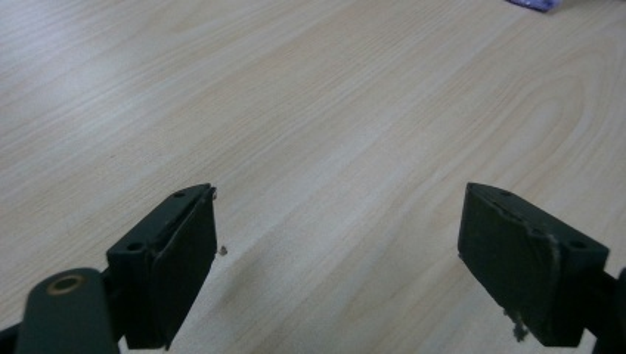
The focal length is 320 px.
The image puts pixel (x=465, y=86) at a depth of 16.7 cm.
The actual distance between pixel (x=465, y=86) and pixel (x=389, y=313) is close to 12.3 cm.
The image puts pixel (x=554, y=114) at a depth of 15.9 cm.
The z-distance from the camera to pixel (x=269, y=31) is 18.8 cm.
